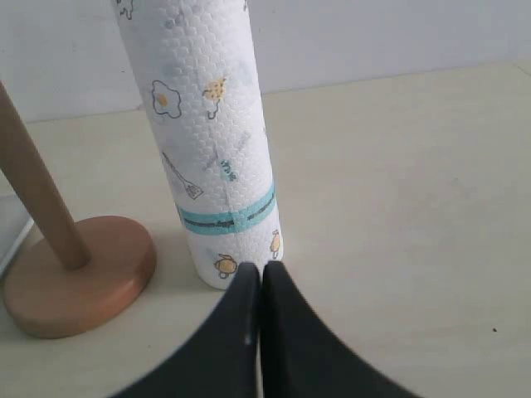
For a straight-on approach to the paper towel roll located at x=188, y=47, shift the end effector 4 cm to the left and 6 cm up.
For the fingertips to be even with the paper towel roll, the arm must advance 15 cm.
